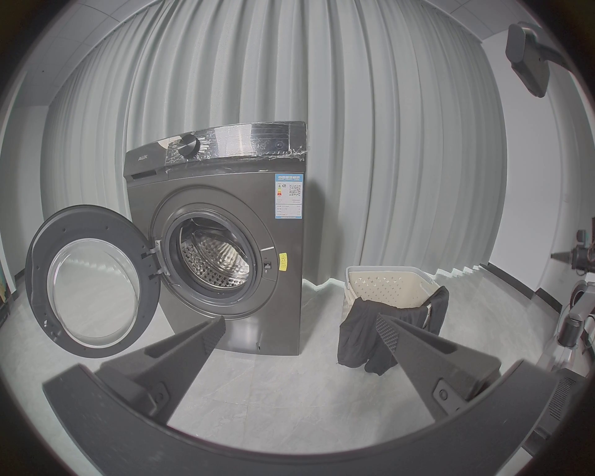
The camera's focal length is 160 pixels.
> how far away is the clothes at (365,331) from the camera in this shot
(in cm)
43.2 cm
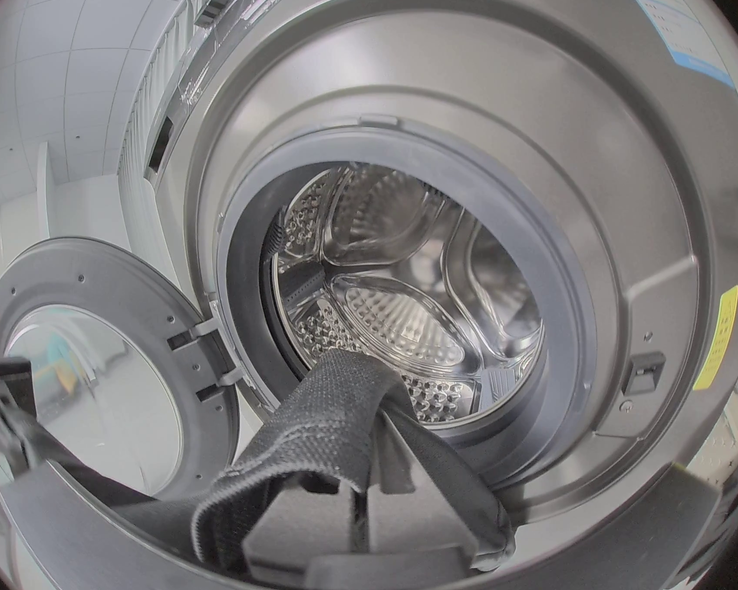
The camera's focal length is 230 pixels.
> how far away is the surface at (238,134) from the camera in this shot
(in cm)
13.4 cm
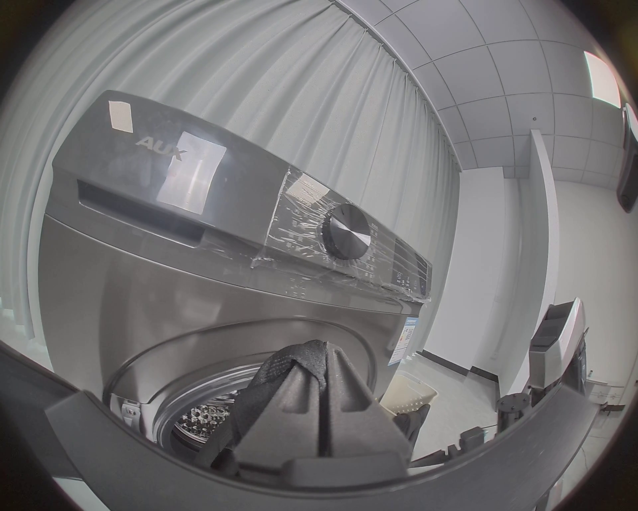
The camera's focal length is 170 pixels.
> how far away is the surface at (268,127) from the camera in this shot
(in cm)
62.1 cm
